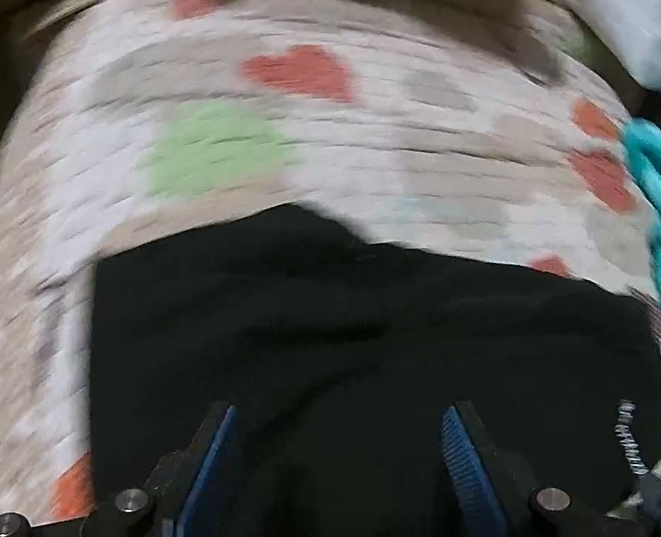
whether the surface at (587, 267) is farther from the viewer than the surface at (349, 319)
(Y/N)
Y

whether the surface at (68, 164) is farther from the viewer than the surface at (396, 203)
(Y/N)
N

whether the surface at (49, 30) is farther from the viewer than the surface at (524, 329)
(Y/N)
Y

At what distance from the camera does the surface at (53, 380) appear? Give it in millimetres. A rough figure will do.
188 millimeters

